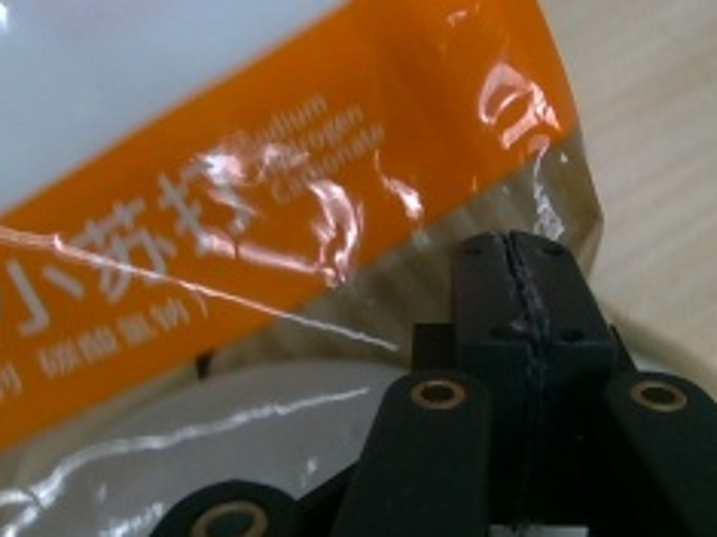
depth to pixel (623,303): 0.127 meters.
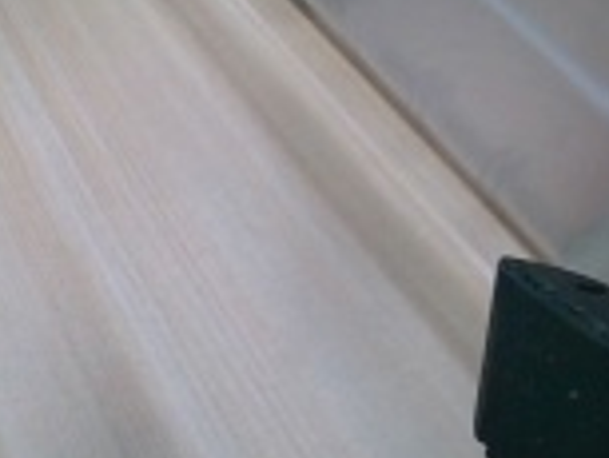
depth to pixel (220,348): 0.176 meters.
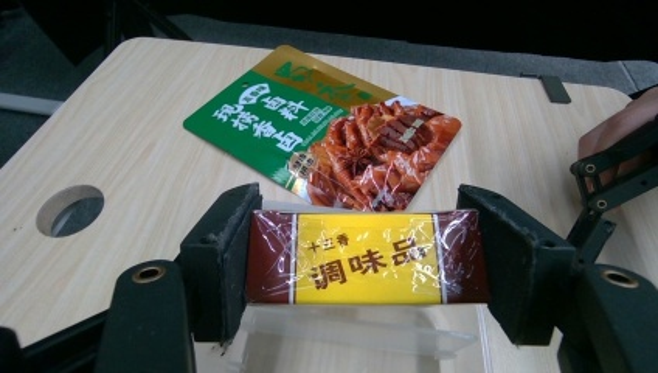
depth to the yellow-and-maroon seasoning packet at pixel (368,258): 0.086 meters.
